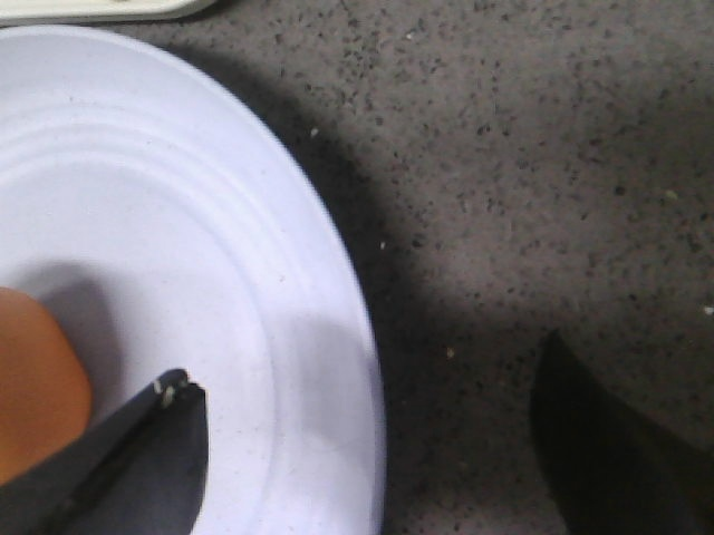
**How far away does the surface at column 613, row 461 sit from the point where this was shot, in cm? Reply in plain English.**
Measured from the camera, the surface at column 613, row 461 is 8.3 centimeters away.

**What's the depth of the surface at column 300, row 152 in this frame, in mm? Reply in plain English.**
The depth of the surface at column 300, row 152 is 170 millimeters.

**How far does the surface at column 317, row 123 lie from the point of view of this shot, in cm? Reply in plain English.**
Looking through the camera, the surface at column 317, row 123 is about 16.9 centimeters away.

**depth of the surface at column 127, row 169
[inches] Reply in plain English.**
Relative to the camera, the surface at column 127, row 169 sits at a depth of 6.9 inches.

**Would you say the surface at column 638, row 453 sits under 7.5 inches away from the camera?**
yes

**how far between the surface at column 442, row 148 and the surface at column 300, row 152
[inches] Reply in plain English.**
The distance from the surface at column 442, row 148 to the surface at column 300, row 152 is 1.7 inches.

